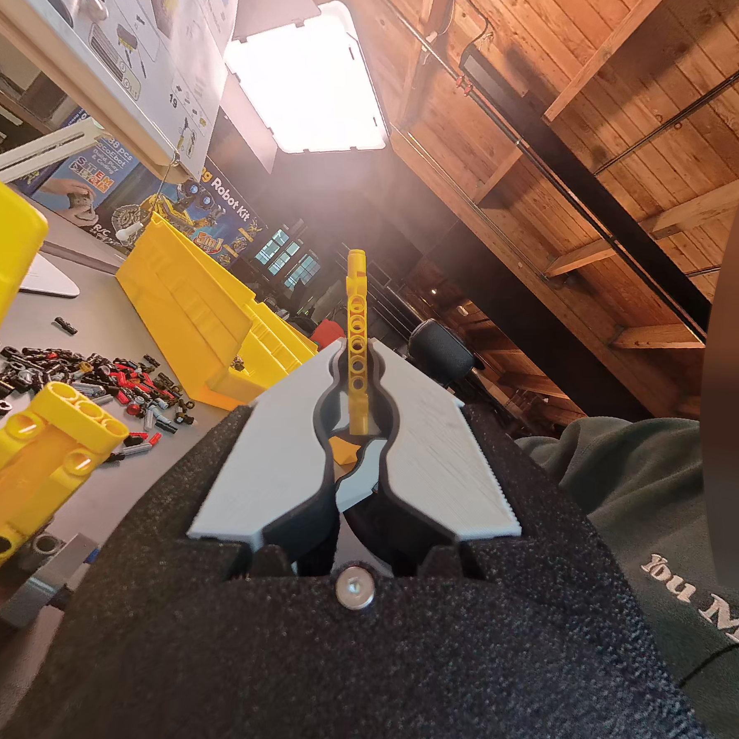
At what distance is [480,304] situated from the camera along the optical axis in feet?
14.064

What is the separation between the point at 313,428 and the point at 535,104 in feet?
12.152

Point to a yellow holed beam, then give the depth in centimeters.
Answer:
[357, 318], 13.4 centimeters

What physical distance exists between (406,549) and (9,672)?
0.132 m

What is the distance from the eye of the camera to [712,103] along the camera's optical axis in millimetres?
2075

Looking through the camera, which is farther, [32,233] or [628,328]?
[628,328]

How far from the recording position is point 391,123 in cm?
383.1

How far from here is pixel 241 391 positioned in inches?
13.53

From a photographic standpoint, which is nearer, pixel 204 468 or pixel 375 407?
pixel 204 468

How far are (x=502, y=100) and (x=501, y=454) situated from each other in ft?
10.918

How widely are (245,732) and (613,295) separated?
4.771 meters

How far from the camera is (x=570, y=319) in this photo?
4101mm

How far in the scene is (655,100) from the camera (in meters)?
2.243

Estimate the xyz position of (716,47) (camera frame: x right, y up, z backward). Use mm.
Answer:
(1892, 1754, -1890)

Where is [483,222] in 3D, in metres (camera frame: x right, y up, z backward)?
(1.347, 1.733, -4.008)

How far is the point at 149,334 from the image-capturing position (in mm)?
382

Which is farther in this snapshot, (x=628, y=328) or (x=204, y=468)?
(x=628, y=328)

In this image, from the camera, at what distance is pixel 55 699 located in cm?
4.2
